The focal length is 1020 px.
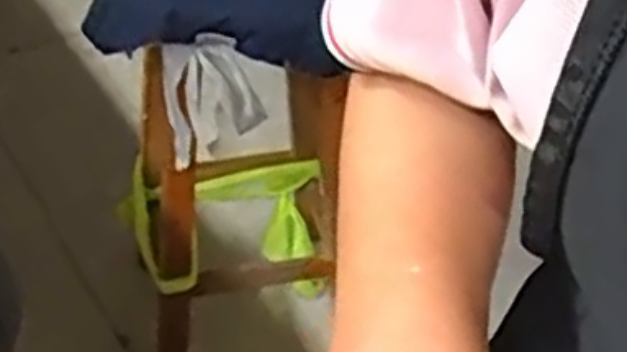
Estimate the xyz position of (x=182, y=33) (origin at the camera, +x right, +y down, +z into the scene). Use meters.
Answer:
(-0.132, -0.143, 1.012)

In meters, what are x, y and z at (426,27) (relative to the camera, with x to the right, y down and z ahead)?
(0.038, -0.051, 0.346)

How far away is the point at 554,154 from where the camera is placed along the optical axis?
0.828 ft

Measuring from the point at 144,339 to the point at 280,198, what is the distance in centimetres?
29.1

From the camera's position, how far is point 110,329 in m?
1.459

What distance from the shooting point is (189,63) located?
1.045m

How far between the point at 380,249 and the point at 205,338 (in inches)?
44.97

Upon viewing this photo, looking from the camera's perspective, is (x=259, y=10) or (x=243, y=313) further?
(x=243, y=313)

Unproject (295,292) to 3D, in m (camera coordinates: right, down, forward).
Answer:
(-0.026, 0.167, 1.472)

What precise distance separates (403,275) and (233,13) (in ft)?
2.478

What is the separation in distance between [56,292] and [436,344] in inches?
46.78

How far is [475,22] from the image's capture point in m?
0.318

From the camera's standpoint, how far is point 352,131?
1.262ft

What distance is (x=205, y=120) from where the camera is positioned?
108.1 cm

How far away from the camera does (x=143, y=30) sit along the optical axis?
40.83 inches

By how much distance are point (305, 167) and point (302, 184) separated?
0.100 ft

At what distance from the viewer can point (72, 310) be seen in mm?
1416

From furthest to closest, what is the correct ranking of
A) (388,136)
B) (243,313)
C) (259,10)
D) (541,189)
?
(243,313) > (259,10) > (388,136) > (541,189)

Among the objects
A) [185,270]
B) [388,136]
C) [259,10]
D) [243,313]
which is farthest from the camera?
[243,313]

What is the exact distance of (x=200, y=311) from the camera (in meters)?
1.425

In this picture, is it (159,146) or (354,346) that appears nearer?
(354,346)

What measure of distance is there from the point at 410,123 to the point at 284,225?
1117mm

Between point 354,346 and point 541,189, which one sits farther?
point 354,346
